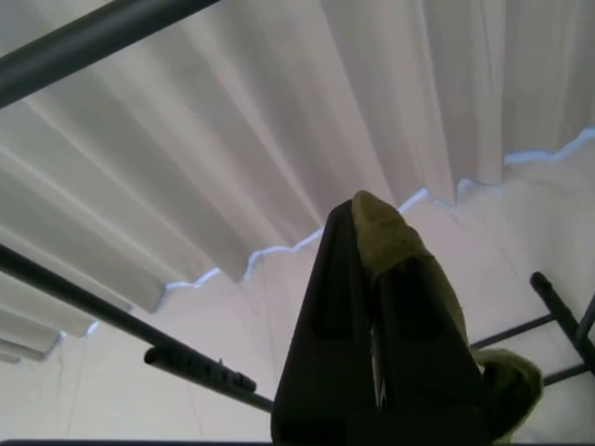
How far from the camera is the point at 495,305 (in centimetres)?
112.2

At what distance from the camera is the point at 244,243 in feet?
4.857

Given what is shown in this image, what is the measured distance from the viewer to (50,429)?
1495 millimetres

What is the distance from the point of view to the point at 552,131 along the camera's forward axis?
122.2cm

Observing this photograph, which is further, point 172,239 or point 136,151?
point 172,239

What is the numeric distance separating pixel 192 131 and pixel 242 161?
0.167 m

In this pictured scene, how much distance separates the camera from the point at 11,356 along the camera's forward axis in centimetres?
167.8

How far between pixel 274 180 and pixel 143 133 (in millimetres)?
396

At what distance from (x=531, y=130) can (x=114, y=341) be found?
1.683 metres

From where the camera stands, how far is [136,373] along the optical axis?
4.851 feet

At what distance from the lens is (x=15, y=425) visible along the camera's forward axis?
1.563m

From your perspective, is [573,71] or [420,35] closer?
[420,35]

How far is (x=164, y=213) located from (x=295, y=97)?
520 millimetres

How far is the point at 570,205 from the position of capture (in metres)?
1.189

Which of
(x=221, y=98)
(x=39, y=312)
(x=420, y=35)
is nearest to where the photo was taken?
(x=420, y=35)

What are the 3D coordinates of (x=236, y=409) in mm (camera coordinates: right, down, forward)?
(-187, 582, 1258)

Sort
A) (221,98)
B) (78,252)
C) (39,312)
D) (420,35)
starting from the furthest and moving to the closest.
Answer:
(39,312) > (78,252) > (221,98) > (420,35)

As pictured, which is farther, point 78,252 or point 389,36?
point 78,252

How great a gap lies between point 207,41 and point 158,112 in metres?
0.238

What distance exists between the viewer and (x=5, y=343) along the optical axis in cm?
160.0

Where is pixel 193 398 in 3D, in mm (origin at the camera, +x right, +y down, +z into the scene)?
(-337, 579, 1340)

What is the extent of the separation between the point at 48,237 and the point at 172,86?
667mm

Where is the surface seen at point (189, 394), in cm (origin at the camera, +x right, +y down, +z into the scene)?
(-35.7, 57.3, 135.6)
